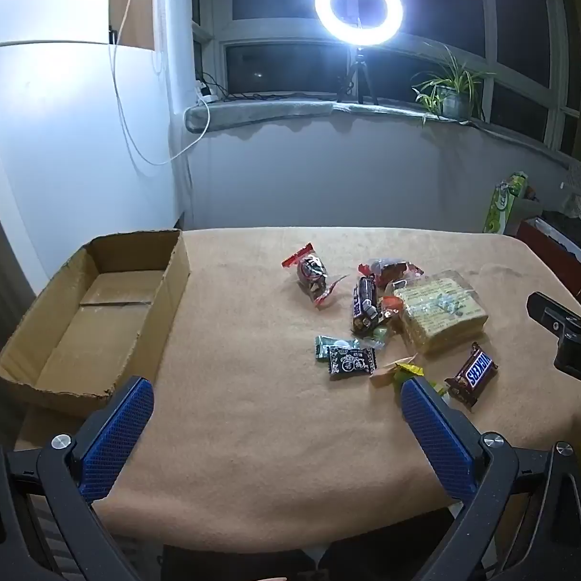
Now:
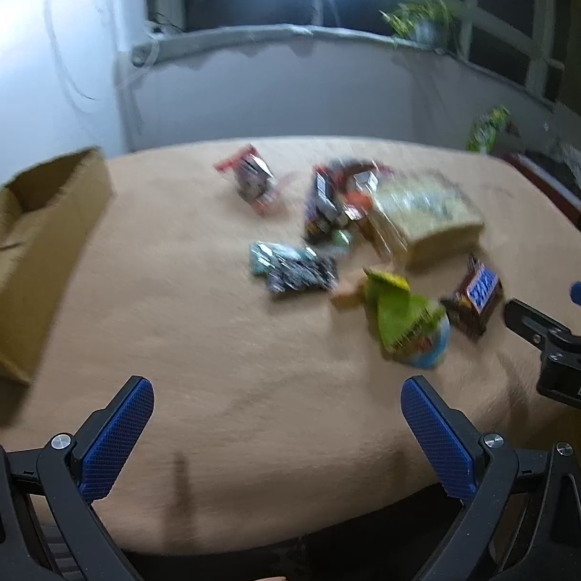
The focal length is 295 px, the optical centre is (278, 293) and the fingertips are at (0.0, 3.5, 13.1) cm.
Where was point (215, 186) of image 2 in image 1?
[278, 276]
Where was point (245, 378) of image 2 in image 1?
[312, 432]
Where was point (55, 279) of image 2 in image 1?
[157, 352]
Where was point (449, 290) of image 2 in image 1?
[453, 373]
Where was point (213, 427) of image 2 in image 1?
[290, 463]
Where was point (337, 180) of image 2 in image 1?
[377, 280]
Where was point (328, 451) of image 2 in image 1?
[366, 478]
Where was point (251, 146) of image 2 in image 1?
[309, 244]
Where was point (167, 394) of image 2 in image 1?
[257, 442]
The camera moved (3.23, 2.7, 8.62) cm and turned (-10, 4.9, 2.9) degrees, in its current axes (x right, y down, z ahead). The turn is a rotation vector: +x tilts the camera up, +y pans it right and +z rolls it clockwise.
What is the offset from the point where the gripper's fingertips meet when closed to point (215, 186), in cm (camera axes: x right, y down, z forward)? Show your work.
In image 1: (278, 276)
Lens distortion: too large to triangulate
Depth ≈ 29.9 cm
Right of the camera ≈ -6.8 cm
Down from the camera ≈ -11.6 cm
Offset = (right, down, depth) - fingertips = (-6.8, -11.6, 29.9) - (0.0, 3.5, 13.1) = (-6.8, -15.1, 16.8) cm
Would the fingertips close on that exact spot? no
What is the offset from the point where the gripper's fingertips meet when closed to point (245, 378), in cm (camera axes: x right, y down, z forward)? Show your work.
In image 1: (312, 432)
Lens distortion: too large to triangulate
Depth ≈ 15.9 cm
Right of the camera = (x - centre x) × depth / focal length = (245 - 278) × 15.9 / 295 = -1.8 cm
Down from the camera = (y - centre y) × depth / focal length = (378 - 293) × 15.9 / 295 = 4.6 cm
Offset = (right, down, depth) - fingertips = (-1.8, 4.6, 15.9) - (0.0, 3.5, 13.1) = (-1.8, 1.1, 2.8) cm
Would the fingertips close on that exact spot? no
